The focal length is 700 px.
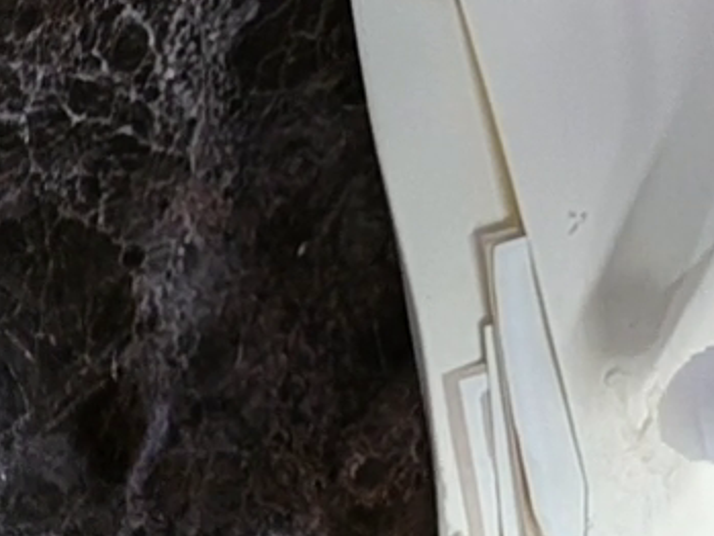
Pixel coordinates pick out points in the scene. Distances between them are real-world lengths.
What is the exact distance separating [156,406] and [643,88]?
11.2 cm

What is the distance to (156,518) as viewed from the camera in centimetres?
11.3

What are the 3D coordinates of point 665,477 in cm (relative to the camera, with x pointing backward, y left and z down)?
(-14.2, -6.8, 4.8)

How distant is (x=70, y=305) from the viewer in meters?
0.106

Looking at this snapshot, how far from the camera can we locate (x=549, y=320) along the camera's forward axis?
0.129 meters

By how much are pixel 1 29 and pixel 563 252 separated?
0.107m

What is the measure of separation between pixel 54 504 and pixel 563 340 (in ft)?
0.318

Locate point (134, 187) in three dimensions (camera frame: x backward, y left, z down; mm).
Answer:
(-107, 35, -12)

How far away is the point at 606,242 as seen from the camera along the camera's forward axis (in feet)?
0.434

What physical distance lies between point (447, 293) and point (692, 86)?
0.246 feet

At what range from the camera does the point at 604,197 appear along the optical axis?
0.432ft

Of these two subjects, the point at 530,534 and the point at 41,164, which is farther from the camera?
the point at 530,534

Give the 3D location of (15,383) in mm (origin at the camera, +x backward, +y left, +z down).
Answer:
(-104, 55, 19)

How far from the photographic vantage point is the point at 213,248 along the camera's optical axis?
112 millimetres

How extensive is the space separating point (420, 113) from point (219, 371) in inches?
2.18

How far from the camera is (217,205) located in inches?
4.41

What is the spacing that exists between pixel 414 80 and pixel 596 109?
0.128 feet

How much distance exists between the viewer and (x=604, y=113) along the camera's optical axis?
0.131 m

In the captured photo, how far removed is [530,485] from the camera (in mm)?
130

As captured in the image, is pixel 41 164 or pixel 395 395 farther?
pixel 395 395

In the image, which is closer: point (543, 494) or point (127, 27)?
point (127, 27)
